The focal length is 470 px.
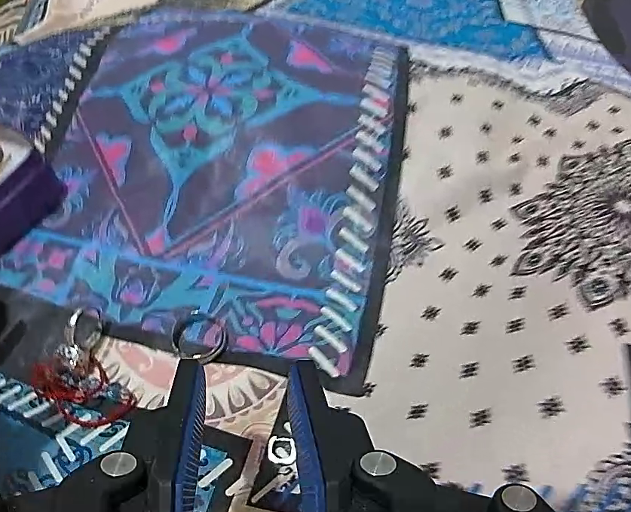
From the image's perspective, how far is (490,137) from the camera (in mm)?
215

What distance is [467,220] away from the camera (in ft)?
0.667

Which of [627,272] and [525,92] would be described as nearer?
[627,272]

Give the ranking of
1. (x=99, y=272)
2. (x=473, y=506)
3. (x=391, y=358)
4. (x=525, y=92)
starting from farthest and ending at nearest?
(x=525, y=92) → (x=99, y=272) → (x=391, y=358) → (x=473, y=506)

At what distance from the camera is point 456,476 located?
11.9 cm

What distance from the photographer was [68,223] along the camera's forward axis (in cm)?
21.7

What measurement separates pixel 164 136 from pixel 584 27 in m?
0.494

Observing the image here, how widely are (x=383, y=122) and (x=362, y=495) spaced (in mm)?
186

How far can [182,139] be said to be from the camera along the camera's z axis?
22.8cm

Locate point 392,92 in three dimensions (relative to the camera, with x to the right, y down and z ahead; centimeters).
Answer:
(4.2, -8.4, 23.0)

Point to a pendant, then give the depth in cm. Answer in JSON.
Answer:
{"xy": [77, 366], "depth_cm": 17.1}

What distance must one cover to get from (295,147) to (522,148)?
0.377ft

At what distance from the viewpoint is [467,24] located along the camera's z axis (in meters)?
0.416

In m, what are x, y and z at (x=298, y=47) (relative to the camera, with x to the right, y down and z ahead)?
(-0.007, -0.128, 0.266)

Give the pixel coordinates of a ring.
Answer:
(200,337)

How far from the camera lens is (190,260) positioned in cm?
20.4

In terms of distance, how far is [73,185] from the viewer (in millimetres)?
231

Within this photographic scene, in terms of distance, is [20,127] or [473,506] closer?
[473,506]

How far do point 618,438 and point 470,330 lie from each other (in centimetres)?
7.2
